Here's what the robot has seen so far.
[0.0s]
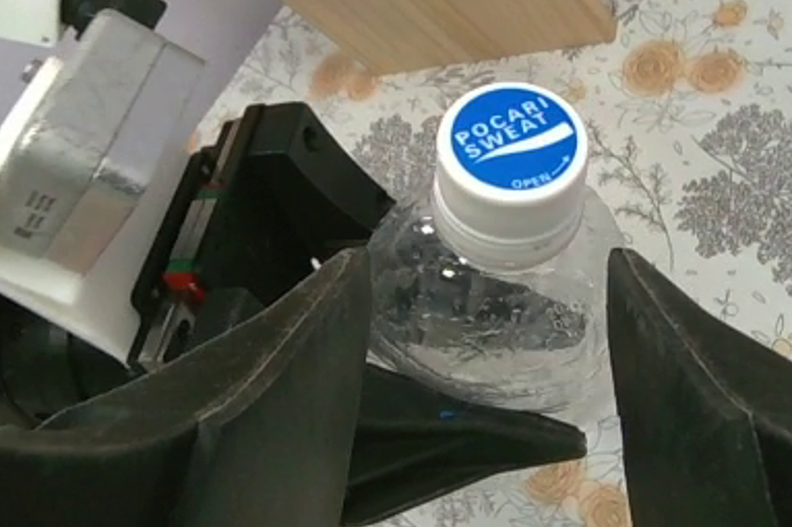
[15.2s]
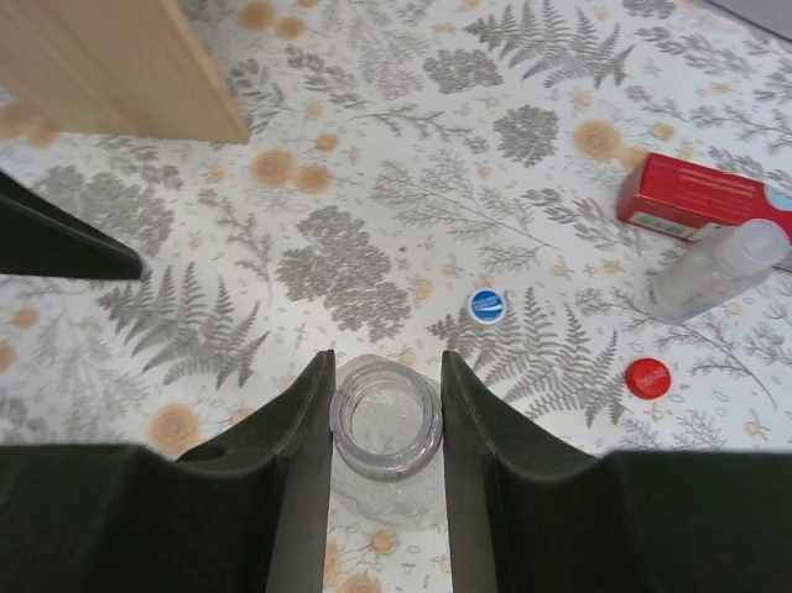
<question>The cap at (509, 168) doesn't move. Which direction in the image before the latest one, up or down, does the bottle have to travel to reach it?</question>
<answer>Up</answer>
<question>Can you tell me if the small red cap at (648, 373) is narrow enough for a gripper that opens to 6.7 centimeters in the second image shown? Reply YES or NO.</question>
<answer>YES</answer>
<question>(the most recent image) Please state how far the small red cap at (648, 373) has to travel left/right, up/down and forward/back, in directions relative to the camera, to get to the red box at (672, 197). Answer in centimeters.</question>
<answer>Right: 1.8 centimeters, then up: 12.9 centimeters, then back: 0.1 centimeters</answer>
